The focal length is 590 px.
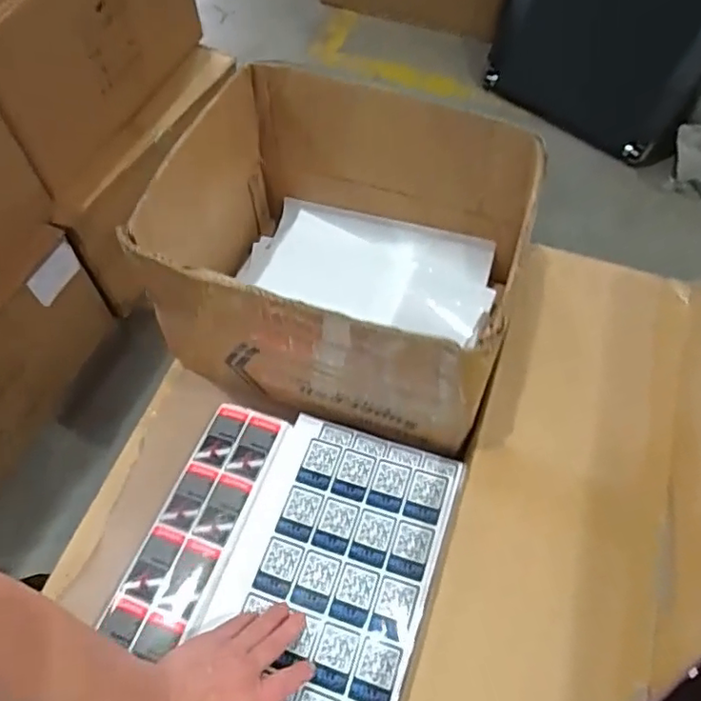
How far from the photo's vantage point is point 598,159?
63.43 inches

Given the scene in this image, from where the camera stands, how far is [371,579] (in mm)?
539

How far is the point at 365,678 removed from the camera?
499mm

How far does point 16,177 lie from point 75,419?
0.443 meters

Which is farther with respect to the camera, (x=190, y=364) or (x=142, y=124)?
(x=142, y=124)

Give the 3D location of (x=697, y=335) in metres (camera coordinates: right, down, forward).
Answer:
(0.352, -0.015, 0.597)

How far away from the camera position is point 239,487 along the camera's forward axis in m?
0.585

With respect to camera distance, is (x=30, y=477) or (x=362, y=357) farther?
(x=30, y=477)

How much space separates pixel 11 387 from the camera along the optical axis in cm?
98.9

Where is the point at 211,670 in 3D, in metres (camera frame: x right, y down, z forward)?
(-0.102, 0.236, 0.434)

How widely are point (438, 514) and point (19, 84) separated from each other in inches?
43.16

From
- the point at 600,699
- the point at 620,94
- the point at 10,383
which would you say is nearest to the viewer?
the point at 600,699

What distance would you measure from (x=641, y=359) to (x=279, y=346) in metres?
0.369

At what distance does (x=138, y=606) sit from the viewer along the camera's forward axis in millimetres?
525

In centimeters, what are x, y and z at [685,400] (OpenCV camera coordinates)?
(33.1, 4.9, 58.2)

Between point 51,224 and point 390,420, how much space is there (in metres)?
0.743

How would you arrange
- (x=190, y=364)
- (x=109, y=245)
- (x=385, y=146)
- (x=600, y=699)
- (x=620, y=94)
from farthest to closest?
1. (x=620, y=94)
2. (x=109, y=245)
3. (x=190, y=364)
4. (x=385, y=146)
5. (x=600, y=699)

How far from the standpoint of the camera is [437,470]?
591 millimetres

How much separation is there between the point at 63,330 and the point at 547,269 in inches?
33.80

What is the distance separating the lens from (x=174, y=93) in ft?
3.913

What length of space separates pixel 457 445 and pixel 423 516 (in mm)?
80

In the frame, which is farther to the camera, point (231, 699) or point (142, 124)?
point (142, 124)

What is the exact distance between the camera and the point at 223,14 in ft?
6.094
